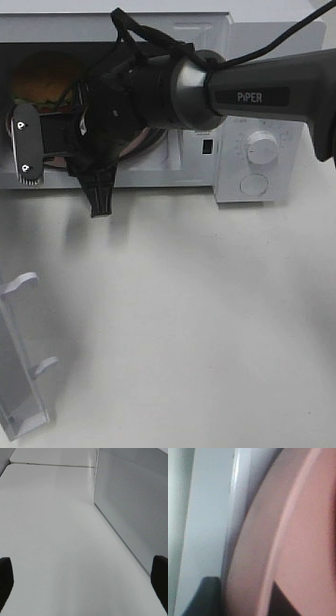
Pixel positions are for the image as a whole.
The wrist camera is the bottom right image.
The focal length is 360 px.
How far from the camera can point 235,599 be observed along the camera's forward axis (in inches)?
3.83

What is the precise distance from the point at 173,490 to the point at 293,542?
0.195 ft

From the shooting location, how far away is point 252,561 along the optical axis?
0.095m

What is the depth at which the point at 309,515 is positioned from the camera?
0.479 feet

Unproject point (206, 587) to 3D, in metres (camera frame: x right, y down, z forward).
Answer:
(-0.014, 0.016, 0.107)

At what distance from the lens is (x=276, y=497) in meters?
0.097

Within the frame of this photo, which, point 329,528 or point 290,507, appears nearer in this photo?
point 290,507

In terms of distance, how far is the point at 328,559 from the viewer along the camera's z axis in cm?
15.6

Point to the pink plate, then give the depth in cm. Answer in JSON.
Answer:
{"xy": [308, 530], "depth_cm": 14.6}

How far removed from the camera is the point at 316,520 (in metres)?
0.149

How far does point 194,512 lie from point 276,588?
0.146 ft

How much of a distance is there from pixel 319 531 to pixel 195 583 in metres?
0.057

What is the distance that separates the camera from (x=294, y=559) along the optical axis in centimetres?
14.2

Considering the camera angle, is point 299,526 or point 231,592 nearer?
point 231,592

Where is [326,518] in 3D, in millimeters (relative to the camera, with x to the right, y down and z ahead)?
(31, -6, 154)

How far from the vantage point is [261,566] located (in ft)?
0.301
